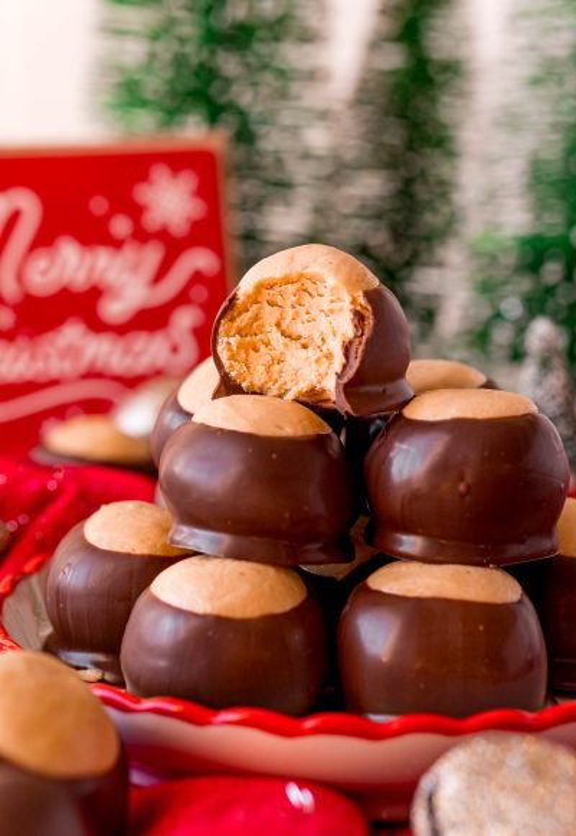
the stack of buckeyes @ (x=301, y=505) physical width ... 8.1 centimeters
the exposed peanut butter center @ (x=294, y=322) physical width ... 2.1 centimeters
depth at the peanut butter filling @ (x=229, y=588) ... 24.4 centimeters
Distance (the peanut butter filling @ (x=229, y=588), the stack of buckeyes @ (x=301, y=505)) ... 1.7 centimeters
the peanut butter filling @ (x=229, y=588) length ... 2.3 centimeters
